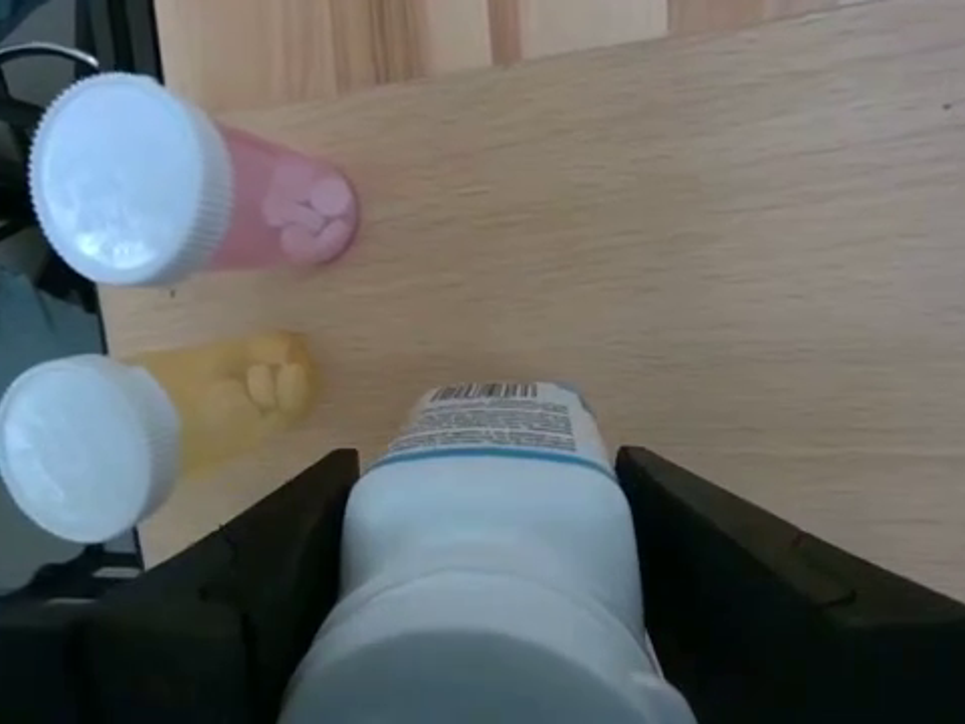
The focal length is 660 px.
In your own frame, how far and which ways do you need to move to touch the pink bottle seen at x=171, y=198? No need to be exact. Don't use digits. Left two inches, up two inches and back one inch.
alignment move for the yellow bottle seen at x=113, y=425? No need to be exact. Don't use digits. Left two inches and up one inch.
How far do the arm's fingertips sit from the white bottle seen at x=485, y=624? No need to be exact. Don't use digits. Two inches.
